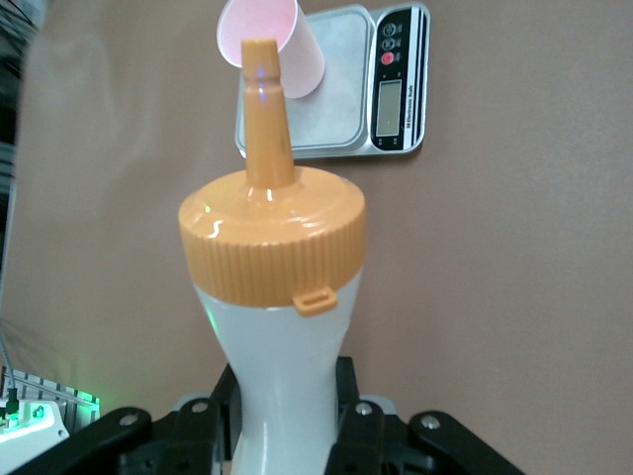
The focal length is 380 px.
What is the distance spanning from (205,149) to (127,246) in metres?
0.177

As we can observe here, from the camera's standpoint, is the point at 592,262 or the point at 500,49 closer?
the point at 592,262

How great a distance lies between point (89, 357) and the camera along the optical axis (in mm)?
535

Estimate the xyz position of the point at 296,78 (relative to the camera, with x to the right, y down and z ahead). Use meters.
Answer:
(-0.021, -0.146, 0.346)

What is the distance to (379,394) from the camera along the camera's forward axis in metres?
0.368

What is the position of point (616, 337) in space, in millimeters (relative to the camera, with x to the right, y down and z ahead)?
(234, 78, 298)

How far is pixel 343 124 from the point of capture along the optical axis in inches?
14.47

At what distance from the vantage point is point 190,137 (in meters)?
0.492

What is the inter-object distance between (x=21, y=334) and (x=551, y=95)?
0.780 metres

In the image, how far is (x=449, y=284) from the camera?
0.351m

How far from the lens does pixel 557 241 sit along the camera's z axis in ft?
1.047

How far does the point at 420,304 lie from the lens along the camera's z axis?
0.360 metres

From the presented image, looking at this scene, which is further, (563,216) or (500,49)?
(500,49)

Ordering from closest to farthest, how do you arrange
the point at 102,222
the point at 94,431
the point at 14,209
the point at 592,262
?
1. the point at 94,431
2. the point at 592,262
3. the point at 102,222
4. the point at 14,209

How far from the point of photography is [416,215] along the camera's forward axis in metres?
0.368

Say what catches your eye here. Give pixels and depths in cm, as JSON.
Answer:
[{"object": "pink cup", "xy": [287, 45], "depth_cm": 29.9}, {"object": "sauce bottle", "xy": [272, 297], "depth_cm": 8.5}, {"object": "scale", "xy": [341, 98], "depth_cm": 37.0}]

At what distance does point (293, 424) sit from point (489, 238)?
284 millimetres

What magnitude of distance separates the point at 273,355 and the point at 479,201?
0.301 metres
